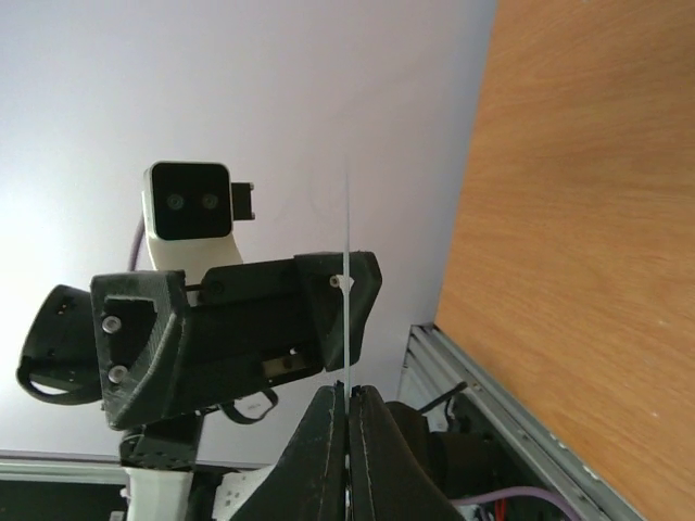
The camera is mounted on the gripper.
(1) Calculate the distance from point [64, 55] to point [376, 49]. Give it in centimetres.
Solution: Roughly 44.0 centimeters in a straight line.
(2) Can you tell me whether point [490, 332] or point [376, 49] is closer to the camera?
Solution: Point [490, 332] is nearer the lens.
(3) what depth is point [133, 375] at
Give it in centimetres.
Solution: It's 15.4 centimeters away.
